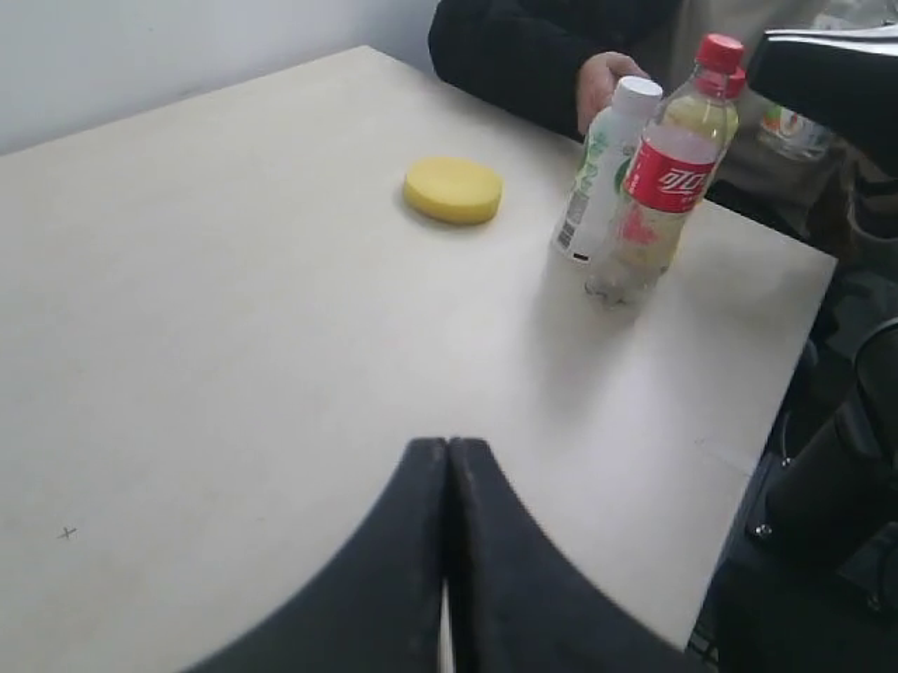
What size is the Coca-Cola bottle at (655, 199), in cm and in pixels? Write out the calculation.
True size ≈ 24.7 cm
Edges: (604, 302), (735, 40)
Size in pixels = √((735 - 604)² + (302 - 40)²) = 293 px
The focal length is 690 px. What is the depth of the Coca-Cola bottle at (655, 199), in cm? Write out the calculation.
Distance from the camera = focal length · true size / size in pixels = 690 · 24.7 / 293 = 58.2 cm
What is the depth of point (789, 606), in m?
0.415
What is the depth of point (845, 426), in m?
0.399
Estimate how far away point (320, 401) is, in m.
0.499
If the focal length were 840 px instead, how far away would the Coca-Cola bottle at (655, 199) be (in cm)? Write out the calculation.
Distance from the camera = focal length · true size / size in pixels = 840 · 24.7 / 293 = 70.8 cm
